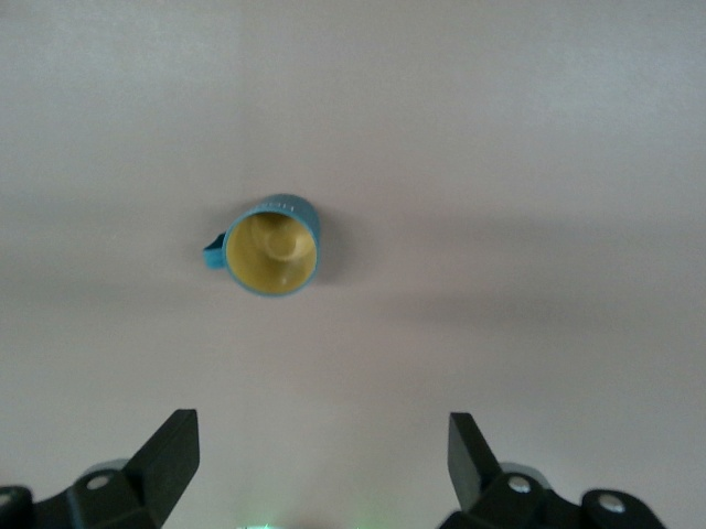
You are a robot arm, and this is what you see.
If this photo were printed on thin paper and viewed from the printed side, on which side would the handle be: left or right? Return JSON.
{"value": "left"}
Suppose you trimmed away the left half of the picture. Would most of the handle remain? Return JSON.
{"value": "no"}
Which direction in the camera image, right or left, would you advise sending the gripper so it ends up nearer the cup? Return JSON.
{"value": "left"}
